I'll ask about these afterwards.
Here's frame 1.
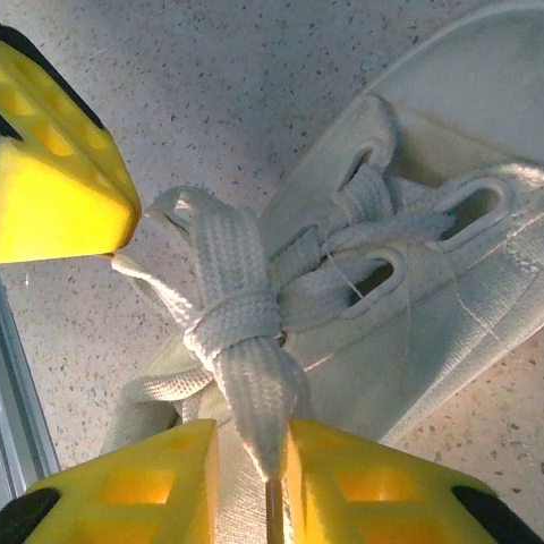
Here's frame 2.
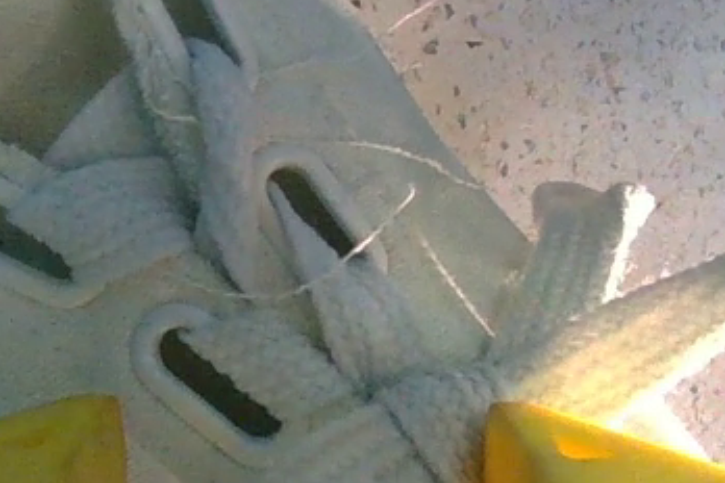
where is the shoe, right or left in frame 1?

right

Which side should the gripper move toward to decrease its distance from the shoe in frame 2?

left

